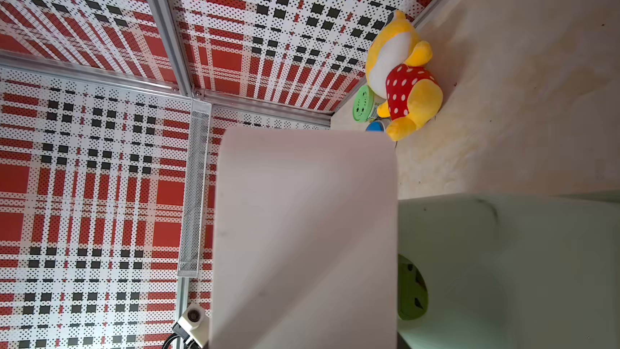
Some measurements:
The maximum extent of the plush toy is roughly seventeen centimetres.
The breadth of the plush toy is about ten centimetres.
